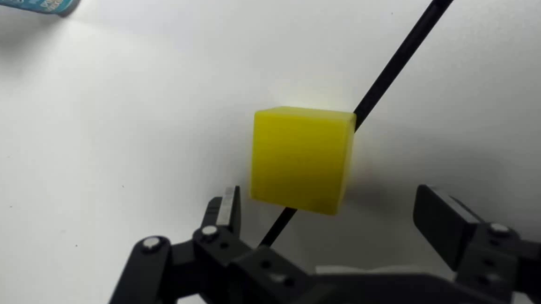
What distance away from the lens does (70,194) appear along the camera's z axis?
28.6 centimetres

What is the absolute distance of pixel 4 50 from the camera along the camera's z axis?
10.71 inches

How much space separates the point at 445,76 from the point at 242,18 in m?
0.126

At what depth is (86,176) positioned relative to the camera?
276 millimetres

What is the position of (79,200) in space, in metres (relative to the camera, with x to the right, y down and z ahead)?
(-0.173, 0.044, 0.284)

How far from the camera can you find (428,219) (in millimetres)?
152

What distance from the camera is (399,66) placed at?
0.189 m

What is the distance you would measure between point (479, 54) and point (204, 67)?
0.164m

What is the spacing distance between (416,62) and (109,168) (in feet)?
0.794

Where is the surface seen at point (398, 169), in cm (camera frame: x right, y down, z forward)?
(7.8, 1.1, 19.9)

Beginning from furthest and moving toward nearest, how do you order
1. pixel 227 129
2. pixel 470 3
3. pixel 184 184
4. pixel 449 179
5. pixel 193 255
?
pixel 184 184, pixel 227 129, pixel 449 179, pixel 470 3, pixel 193 255

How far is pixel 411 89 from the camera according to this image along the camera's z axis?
0.187 meters

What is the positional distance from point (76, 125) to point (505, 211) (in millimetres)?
314

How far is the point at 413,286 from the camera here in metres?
0.083

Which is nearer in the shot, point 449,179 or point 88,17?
point 449,179

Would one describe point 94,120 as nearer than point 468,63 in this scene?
No

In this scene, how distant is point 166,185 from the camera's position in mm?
253
